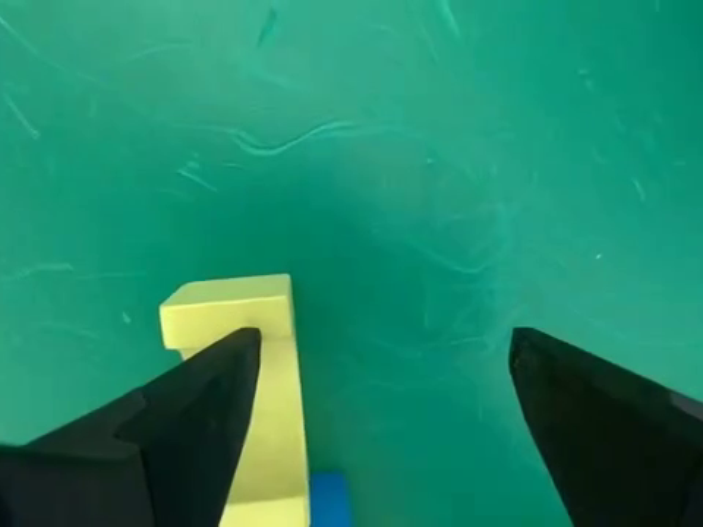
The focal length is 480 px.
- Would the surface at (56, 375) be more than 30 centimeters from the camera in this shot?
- No.
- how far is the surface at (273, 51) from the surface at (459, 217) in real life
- Roughly 6.8 centimeters.
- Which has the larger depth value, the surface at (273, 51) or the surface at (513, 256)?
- The surface at (513, 256).
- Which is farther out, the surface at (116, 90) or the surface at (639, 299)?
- The surface at (639, 299).
